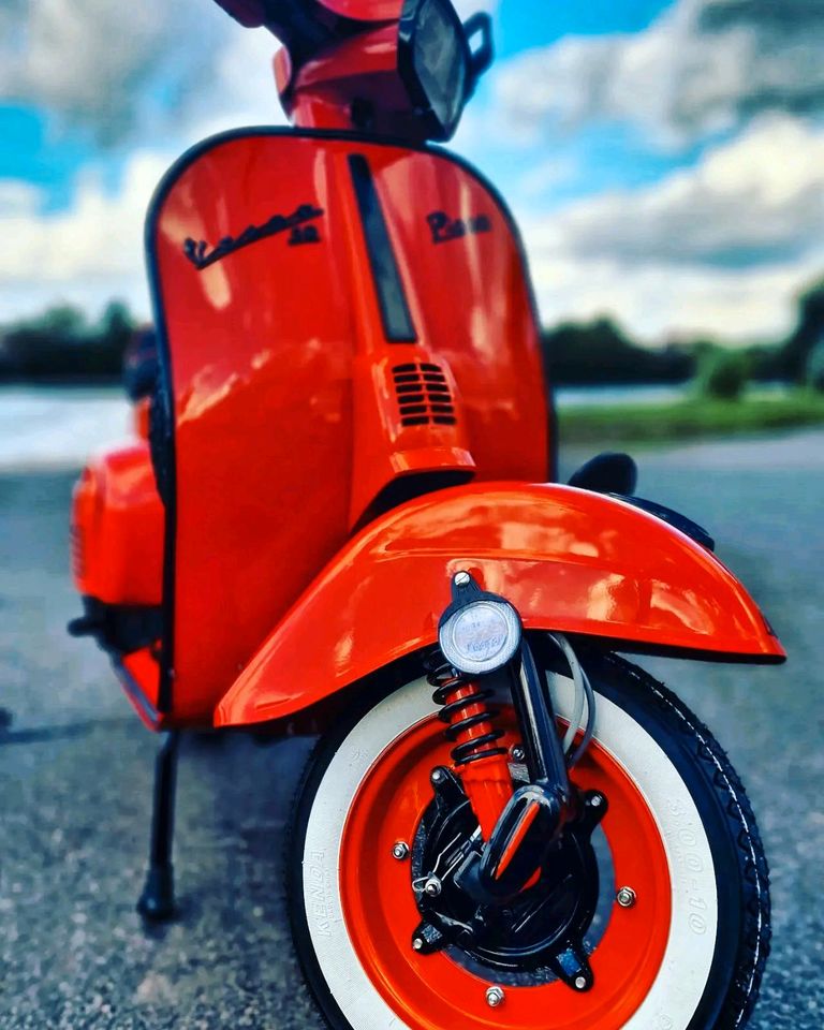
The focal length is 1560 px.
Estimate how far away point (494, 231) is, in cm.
171.8
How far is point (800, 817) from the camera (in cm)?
199.6
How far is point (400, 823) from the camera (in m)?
1.44
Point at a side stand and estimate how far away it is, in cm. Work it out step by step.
Position in the image: (161, 837)
Opposite edges: (155, 921), (172, 732)
Span in the image = sqrt((172 - 155)^2 + (921 - 732)^2) = 190 px
True span: about 21.4 cm
Distance from the camera = focal length * true span / span in the image = 1560 * 21.4 / 190 = 175.7 cm
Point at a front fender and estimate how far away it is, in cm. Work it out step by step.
Position in the image: (512, 560)
Opposite edges: (271, 633), (722, 564)
Span in the image = sqrt((722 - 271)^2 + (633 - 564)^2) = 456 px
True span: about 39.9 cm
Distance from the camera = focal length * true span / span in the image = 1560 * 39.9 / 456 = 136.5 cm
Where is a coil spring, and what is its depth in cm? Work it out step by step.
Position in the image: (460, 706)
Opposite edges: (435, 651), (485, 758)
Span in the image = sqrt((485 - 435)^2 + (758 - 651)^2) = 118 px
True span: about 10.1 cm
Distance from the camera = focal length * true span / span in the image = 1560 * 10.1 / 118 = 133.5 cm
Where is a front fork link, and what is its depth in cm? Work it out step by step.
Position in the image: (502, 813)
Opposite edges: (521, 643), (560, 977)
Span in the image = sqrt((560 - 521)^2 + (977 - 643)^2) = 336 px
True span: about 28.7 cm
Distance from the camera = focal length * true span / span in the image = 1560 * 28.7 / 336 = 133.2 cm
